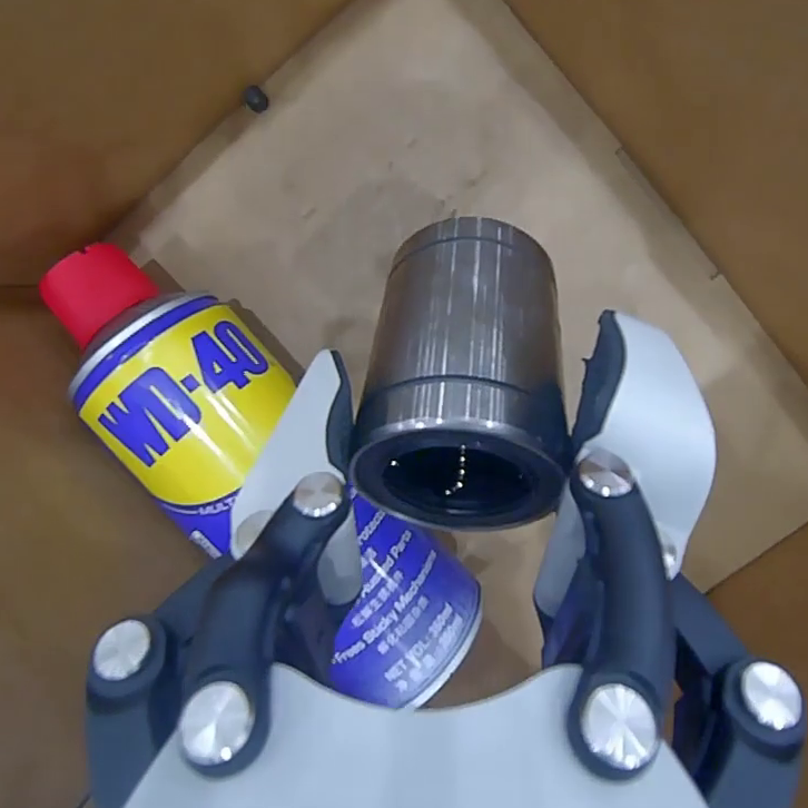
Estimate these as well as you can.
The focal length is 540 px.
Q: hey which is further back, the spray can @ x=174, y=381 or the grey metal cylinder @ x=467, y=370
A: The spray can is more distant.
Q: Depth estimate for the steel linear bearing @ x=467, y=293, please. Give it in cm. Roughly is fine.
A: Around 12 cm.
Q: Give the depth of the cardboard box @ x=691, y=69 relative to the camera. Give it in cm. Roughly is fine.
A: I'd say 14 cm.
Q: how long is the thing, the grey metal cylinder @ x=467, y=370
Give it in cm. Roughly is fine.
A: Roughly 7 cm at its longest.
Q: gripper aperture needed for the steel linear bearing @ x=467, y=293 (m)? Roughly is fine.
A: My estimate is 0.04 m.
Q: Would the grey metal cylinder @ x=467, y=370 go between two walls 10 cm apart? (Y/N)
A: Y.
